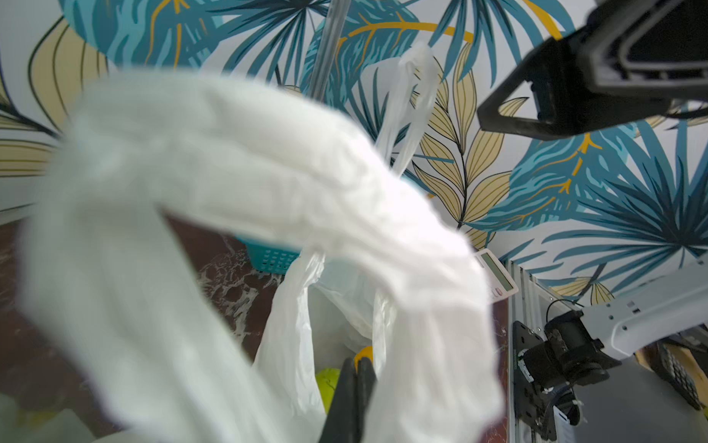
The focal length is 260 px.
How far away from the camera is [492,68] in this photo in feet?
1.871

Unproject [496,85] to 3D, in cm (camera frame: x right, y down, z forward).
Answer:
(32.3, -28.8, 58.0)

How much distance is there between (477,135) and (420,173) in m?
0.176

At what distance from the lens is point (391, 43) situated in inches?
25.40

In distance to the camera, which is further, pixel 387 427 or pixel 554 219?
pixel 554 219

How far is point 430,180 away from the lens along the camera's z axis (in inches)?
29.48

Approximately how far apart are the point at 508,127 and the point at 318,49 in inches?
27.02

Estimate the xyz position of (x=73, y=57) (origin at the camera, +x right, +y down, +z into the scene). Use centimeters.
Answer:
(-34.6, -19.0, 32.0)

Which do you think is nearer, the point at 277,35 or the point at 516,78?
the point at 516,78

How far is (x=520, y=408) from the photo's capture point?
0.432 meters

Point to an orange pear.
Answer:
(366,353)

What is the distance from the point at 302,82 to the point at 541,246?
784 mm

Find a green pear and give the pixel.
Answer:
(328, 384)

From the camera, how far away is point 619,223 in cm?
59.0

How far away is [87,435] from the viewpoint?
223 millimetres

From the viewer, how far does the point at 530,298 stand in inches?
26.02

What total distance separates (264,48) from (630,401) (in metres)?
1.069

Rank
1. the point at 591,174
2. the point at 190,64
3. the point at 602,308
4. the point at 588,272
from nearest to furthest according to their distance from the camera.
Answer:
the point at 602,308 → the point at 190,64 → the point at 591,174 → the point at 588,272

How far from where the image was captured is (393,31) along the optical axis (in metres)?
0.632
